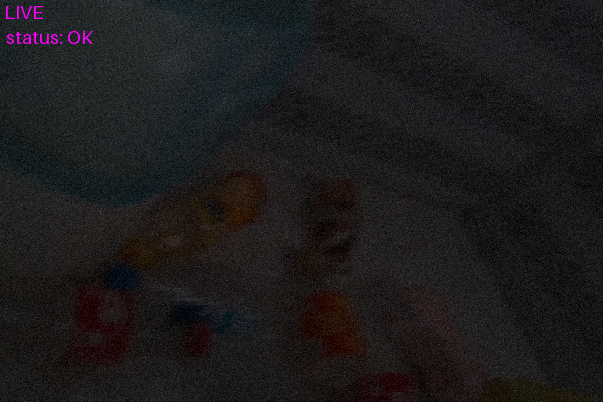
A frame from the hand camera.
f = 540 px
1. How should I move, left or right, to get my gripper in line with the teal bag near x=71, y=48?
left
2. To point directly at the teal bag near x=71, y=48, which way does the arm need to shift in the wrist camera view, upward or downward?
up
